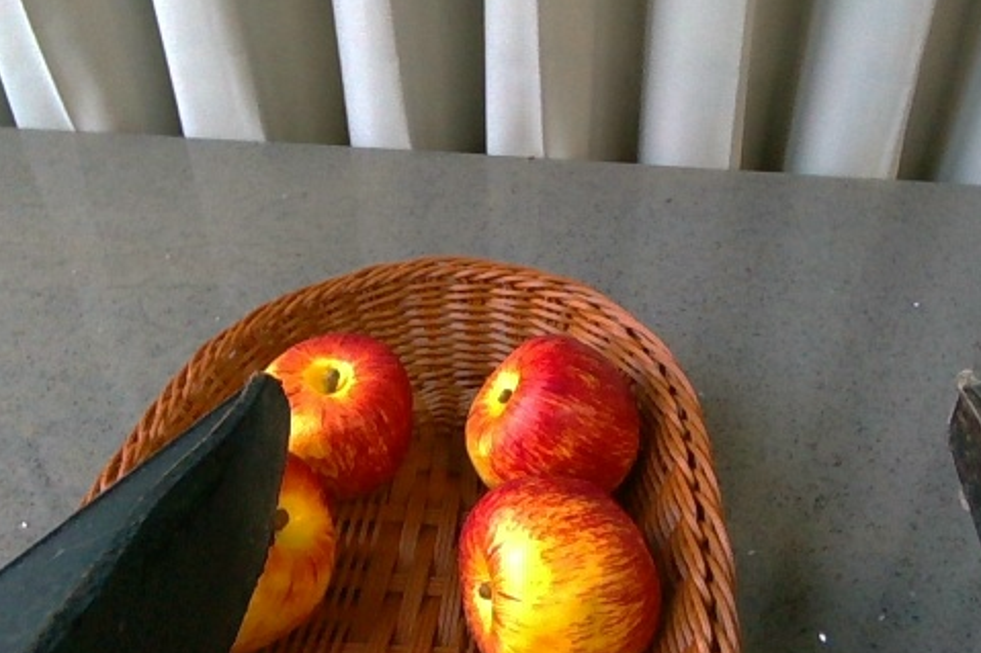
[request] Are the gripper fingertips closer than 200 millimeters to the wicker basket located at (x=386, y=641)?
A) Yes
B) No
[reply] B)
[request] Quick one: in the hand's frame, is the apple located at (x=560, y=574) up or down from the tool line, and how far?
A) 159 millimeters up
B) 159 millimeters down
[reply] B)
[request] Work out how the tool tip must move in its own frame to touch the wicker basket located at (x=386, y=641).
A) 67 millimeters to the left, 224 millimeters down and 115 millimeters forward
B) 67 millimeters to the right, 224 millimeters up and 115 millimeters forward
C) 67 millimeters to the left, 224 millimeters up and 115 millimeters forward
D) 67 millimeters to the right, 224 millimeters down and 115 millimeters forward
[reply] A)
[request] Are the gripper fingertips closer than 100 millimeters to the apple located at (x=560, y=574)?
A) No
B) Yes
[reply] A)
